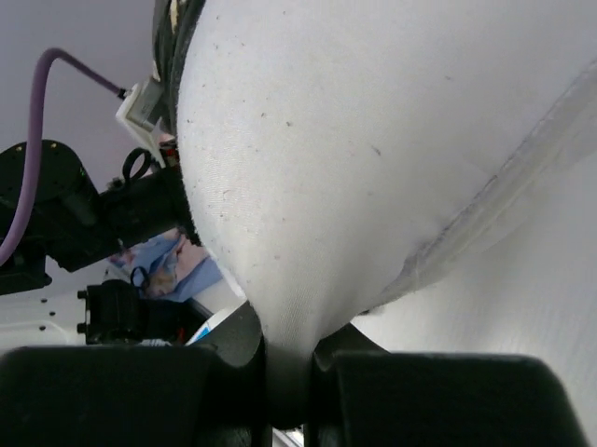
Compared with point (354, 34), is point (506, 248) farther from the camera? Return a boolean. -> True
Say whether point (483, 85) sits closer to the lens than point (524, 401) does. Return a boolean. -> False
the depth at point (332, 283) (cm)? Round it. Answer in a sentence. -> Measured from the camera, point (332, 283) is 8 centimetres away.
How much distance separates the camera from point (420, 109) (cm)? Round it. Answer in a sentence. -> Point (420, 109) has a depth from the camera of 8 centimetres.
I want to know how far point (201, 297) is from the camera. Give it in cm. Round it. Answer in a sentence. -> The camera is separated from point (201, 297) by 56 centimetres.
